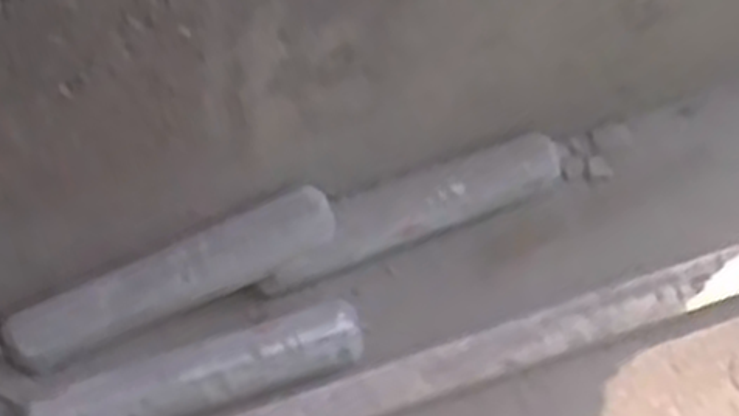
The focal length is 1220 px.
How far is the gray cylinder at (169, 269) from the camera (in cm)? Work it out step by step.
Edge pixels: (4, 354), (331, 210)
True size ≈ 26.9 cm
Size in the image = √((331 - 4)² + (354 - 210)²) = 357 px
Distance from the camera = focal length · true size / size in the image = 1220 · 26.9 / 357 = 91.9 cm
